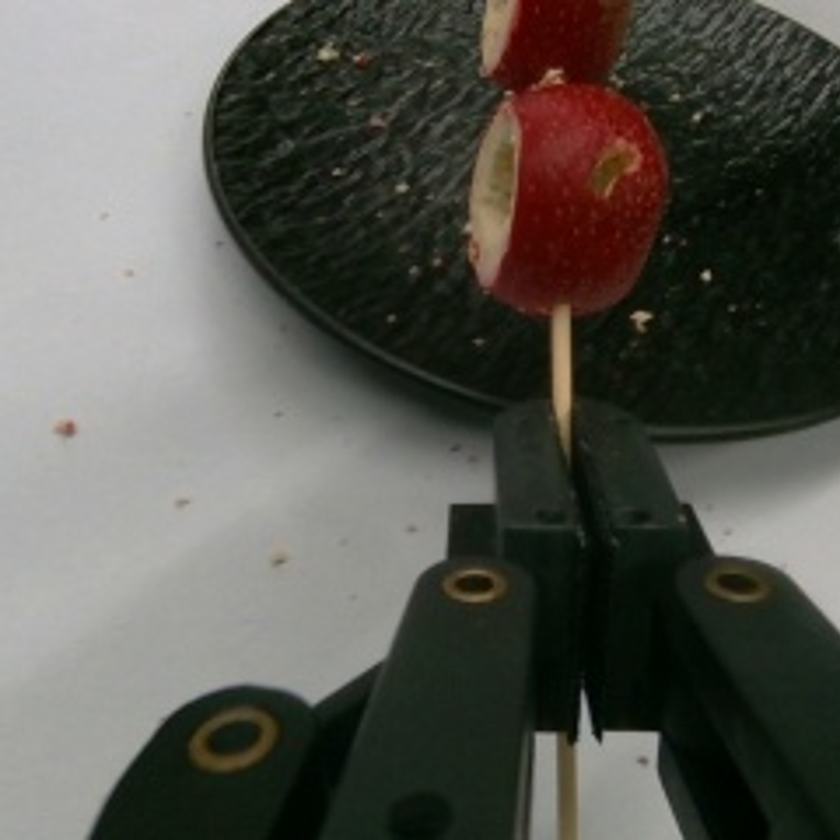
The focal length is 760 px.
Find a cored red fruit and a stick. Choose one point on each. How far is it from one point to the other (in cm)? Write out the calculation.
Cored red fruit: pixel (568, 201), depth ~ 9.1 cm
Stick: pixel (561, 365), depth ~ 10.3 cm
Difference in the image plane ~ 1.9 cm
Depth difference = 10.3 - 9.1 = 1.2 cm
Straight-line distance = sqrt(difference in the image plane**2 + depth difference**2) = sqrt(1.9**2 + 1.2**2) = 2.2 cm
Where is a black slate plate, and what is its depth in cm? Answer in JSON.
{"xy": [806, 288], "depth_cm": 19.4}
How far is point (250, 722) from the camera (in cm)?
5.9
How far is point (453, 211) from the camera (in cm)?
20.1
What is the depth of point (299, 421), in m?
0.169
